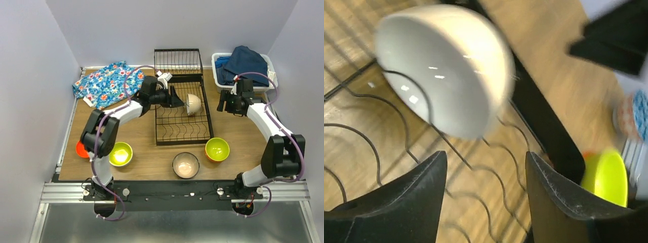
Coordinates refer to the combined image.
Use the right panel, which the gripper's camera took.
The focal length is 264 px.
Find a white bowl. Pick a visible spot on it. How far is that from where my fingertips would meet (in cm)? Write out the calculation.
Where the fingertips would meet: pixel (485, 157), depth ~ 14.9 cm
White bowl: pixel (444, 68), depth ~ 19.0 cm
Forward = object depth - fingertip depth = 19.0 - 14.9 = 4.1 cm
Right of the fingertips ~ -3.1 cm
Down from the fingertips ~ -5.9 cm
Total distance = sqrt(forward**2 + right**2 + down**2) = sqrt(4.1**2 + (-3.1)**2 + (-5.9)**2) = 7.8 cm
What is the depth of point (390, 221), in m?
0.071
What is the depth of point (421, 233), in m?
0.099
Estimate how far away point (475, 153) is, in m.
0.310
